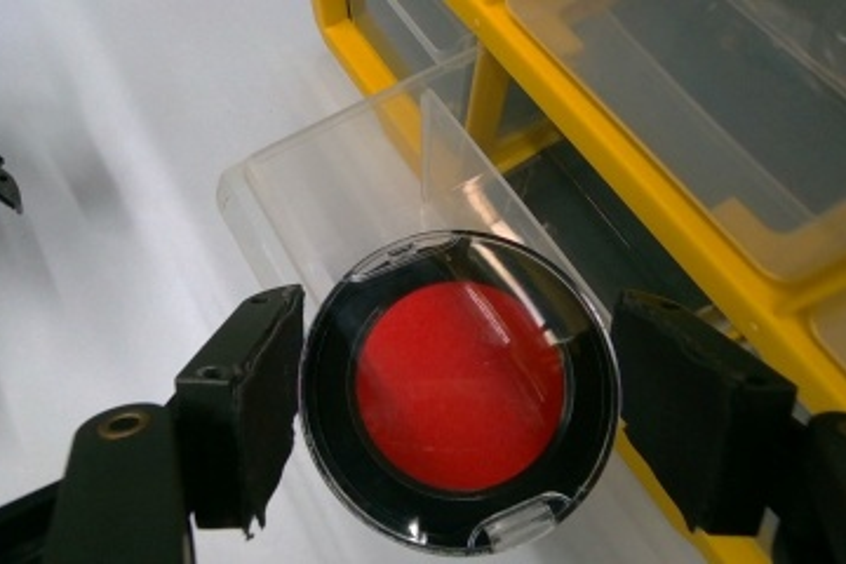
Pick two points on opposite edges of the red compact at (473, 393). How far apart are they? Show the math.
Actual span ≈ 5.1 cm
Opposite edges: (301, 393), (616, 393)
Apparent span = 616 - 301 = 315 px
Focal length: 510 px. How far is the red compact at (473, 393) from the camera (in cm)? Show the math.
Depth = focal length * actual span / apparent span = 510 * 5.1 / 315 = 8.3 cm
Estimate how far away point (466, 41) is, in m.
0.182
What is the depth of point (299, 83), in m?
0.300
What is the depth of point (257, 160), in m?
0.162
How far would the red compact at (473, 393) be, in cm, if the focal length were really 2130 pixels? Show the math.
Depth = focal length * actual span / apparent span = 2130 * 5.1 / 315 = 34.5 cm
